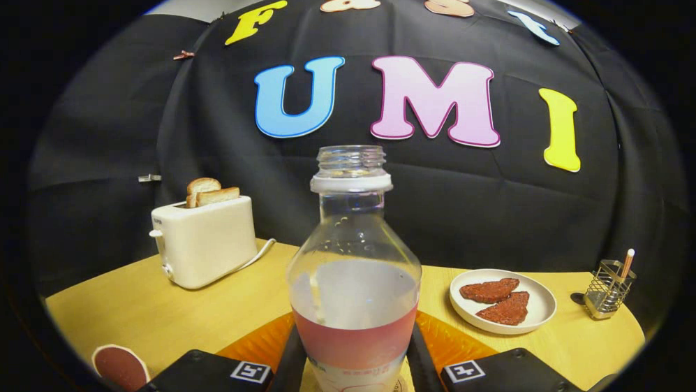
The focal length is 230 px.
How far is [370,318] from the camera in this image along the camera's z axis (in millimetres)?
77

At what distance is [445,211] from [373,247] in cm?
53.9

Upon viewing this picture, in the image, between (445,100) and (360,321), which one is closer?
(360,321)

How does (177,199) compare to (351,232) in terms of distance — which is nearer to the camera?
(351,232)

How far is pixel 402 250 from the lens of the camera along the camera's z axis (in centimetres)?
9.3

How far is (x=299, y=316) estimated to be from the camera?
0.088 meters

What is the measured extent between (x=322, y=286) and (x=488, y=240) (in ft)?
1.998

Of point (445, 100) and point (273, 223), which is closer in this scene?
point (445, 100)

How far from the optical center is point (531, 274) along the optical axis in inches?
14.37

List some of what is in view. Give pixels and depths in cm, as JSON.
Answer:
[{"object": "bottle", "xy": [354, 295], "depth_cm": 7.8}]

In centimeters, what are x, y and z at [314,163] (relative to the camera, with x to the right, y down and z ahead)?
(-9.9, -11.2, 66.5)

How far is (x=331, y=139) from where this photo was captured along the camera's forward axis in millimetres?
641

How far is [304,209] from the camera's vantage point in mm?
689

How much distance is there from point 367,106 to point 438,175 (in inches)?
11.53

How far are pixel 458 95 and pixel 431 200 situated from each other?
349 mm

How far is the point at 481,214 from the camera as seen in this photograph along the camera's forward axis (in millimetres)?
536

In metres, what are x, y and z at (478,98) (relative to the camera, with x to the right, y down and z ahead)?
(0.349, -0.324, 0.505)

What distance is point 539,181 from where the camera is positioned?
47.4 centimetres
